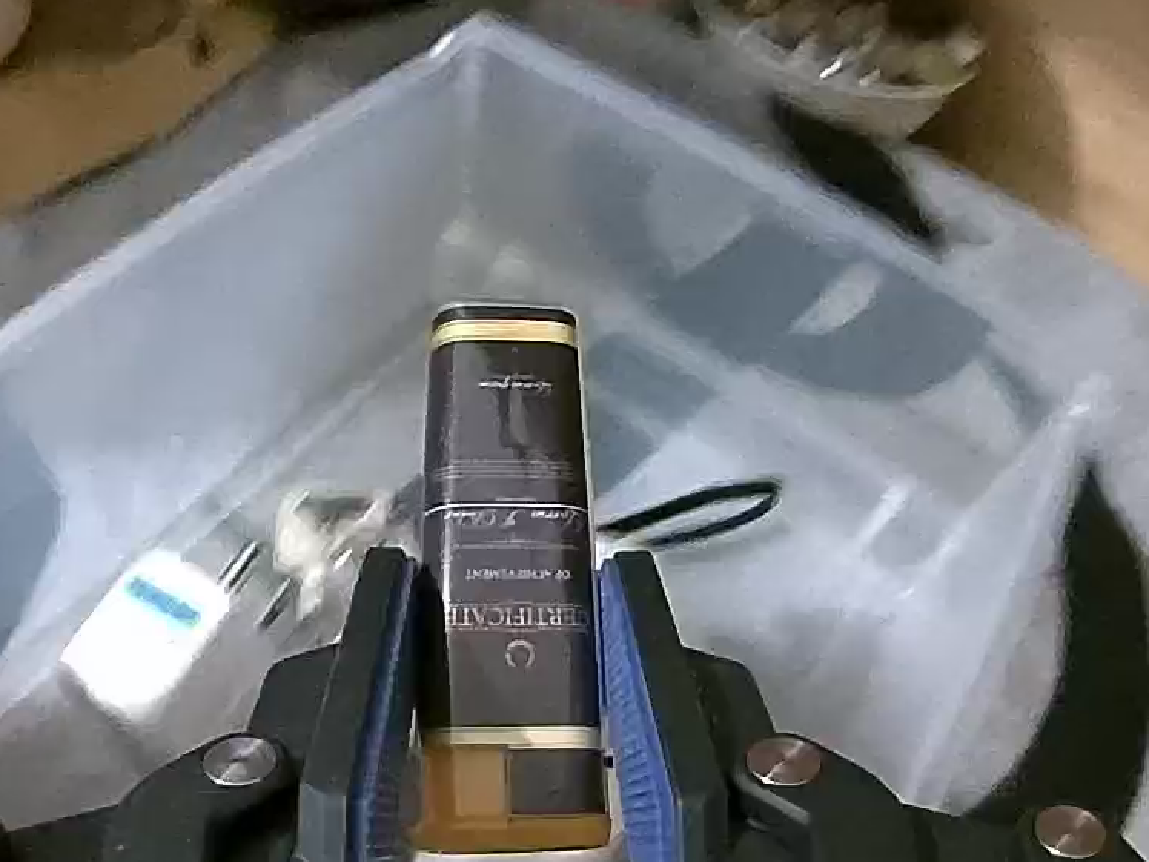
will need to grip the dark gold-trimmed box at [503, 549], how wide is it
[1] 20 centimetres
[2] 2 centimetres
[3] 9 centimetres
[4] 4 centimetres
[2] 2 centimetres
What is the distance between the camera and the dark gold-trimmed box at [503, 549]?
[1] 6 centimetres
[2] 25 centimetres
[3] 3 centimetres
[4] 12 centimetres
[4] 12 centimetres
